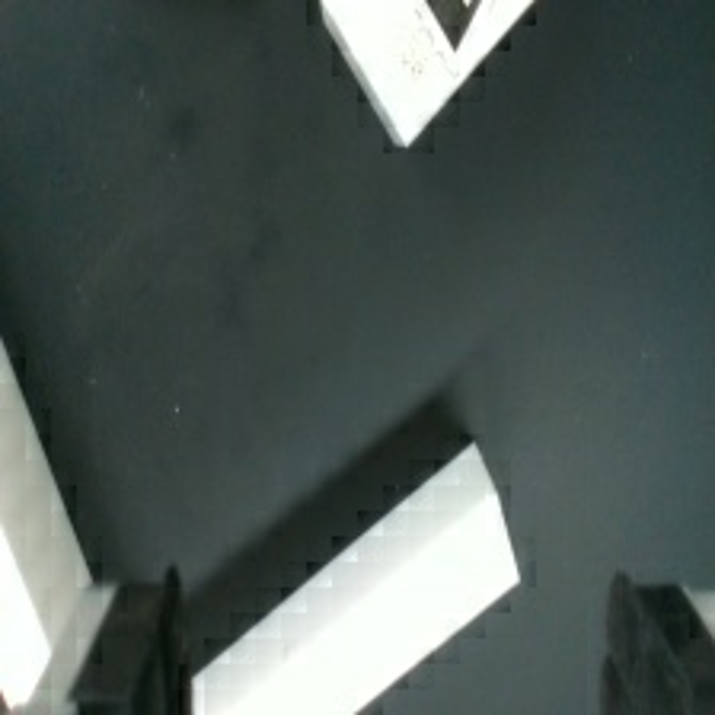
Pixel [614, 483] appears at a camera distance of 20.7 centimeters.
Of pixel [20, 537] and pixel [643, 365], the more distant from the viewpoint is pixel [643, 365].
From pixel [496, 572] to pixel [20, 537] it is 16.4 centimeters.
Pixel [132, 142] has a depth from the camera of 18.1 centimeters.
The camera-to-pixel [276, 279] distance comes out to 19.0 centimeters.
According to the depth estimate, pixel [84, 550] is 20.1 centimeters from the camera.
